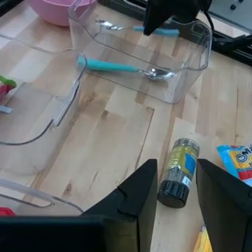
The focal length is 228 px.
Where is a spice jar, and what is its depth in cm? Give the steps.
Pixel: (178, 174)
Edges: (168, 206), (188, 138)
Size in the image = √((188 - 168)² + (206 - 138)²) = 71 px
Physical size ≈ 10.9 cm
Distance = focal length · physical size / size in the image = 228 · 10.9 / 71 = 35.0 cm
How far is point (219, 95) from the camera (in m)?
0.528
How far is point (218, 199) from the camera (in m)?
0.077
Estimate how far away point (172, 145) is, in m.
0.407
